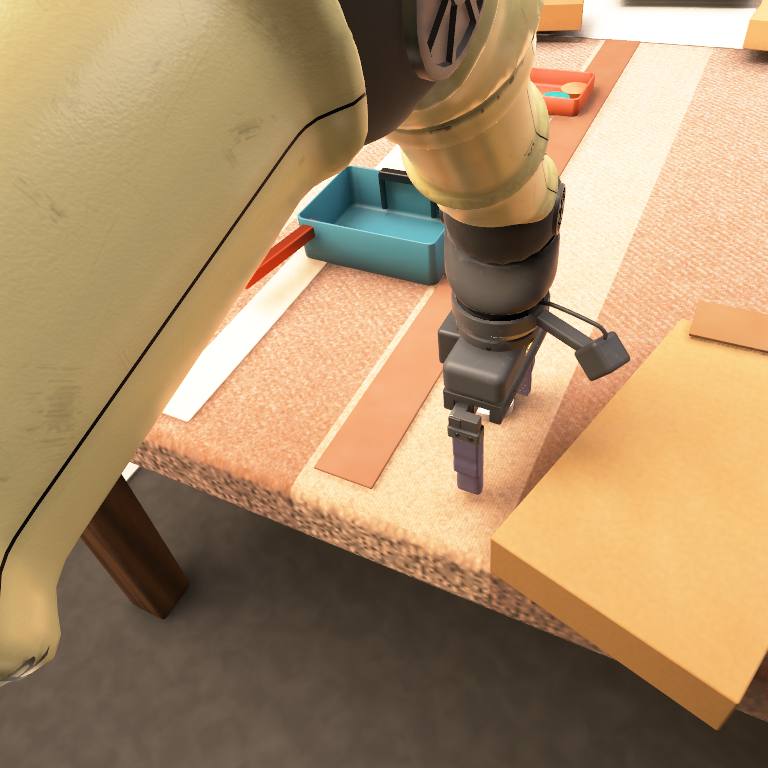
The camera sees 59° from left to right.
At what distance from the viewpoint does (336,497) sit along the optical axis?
0.60 m

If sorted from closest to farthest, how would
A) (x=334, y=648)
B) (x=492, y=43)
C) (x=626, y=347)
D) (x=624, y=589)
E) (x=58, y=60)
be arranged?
(x=58, y=60) → (x=492, y=43) → (x=624, y=589) → (x=626, y=347) → (x=334, y=648)

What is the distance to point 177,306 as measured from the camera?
10.0 cm

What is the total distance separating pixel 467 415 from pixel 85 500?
418mm

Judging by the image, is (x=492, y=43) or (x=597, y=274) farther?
(x=597, y=274)

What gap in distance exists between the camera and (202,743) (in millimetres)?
1207

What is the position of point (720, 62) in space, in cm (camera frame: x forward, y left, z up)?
(111.6, -54.9, 52.5)

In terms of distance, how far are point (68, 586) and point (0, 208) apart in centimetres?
157.8

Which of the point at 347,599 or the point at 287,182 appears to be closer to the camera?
the point at 287,182

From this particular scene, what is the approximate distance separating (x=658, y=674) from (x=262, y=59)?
18.20 inches

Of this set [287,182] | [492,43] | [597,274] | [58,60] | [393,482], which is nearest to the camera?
[58,60]

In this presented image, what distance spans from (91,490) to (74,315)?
0.090 feet

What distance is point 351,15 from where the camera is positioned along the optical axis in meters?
0.12

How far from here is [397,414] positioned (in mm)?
651

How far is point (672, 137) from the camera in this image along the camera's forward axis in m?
0.96

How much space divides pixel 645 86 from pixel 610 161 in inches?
9.66

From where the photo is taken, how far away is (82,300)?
8.6 centimetres

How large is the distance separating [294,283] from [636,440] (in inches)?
17.30

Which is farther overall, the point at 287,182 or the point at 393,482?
the point at 393,482

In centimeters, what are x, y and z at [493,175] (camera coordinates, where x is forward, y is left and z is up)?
(30.9, -4.9, 9.4)

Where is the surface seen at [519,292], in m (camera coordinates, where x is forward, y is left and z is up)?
(0.453, -0.090, 0.061)

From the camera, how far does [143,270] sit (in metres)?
0.09

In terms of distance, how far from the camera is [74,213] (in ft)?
0.27
